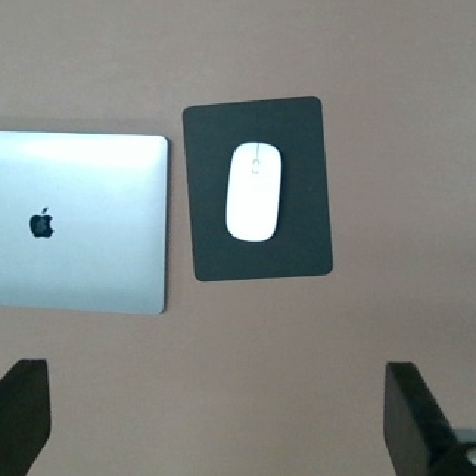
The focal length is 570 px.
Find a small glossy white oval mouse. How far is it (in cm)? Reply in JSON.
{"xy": [252, 210], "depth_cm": 64.7}
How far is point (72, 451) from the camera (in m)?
0.69
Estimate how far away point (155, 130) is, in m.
0.68
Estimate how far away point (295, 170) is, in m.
0.67
